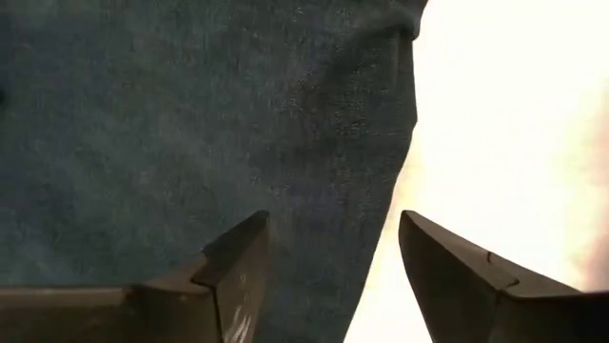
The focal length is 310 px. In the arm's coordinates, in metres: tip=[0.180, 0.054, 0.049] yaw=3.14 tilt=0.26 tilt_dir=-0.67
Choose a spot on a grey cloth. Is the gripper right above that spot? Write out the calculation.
Grey cloth: at (197, 112)
Spot straight below the gripper: (343, 196)
Offset right in the picture ≈ -0.075 m
Offset up in the picture ≈ 0.038 m
Picture right, in the arm's axes = (cos(yaw), sin(yaw)) = (cos(3.14), sin(3.14)) = (-1.000, 0.002)
Picture up, in the arm's axes = (-sin(yaw), cos(yaw)) = (-0.002, -1.000)
Move = offset right × picture right + offset up × picture up = -0.075 × (-1.000, 0.002) + 0.038 × (-0.002, -1.000) = (0.075, -0.038) m
Target = tip + move = (0.180, 0.054) + (0.075, -0.038) = (0.255, 0.016) m
Distance to move = √(0.075² + (-0.038)²) = 0.084 m
Lined up (within 0.02 m)? 0.084 ≥ 0.02, so no
